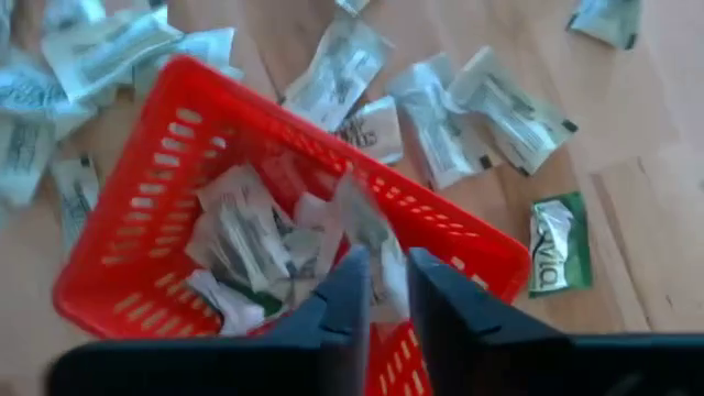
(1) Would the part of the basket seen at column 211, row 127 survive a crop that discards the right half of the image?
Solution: yes
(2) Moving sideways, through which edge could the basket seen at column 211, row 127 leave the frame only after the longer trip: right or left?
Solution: right
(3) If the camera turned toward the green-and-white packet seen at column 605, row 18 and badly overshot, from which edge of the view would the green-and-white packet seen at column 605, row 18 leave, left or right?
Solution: left
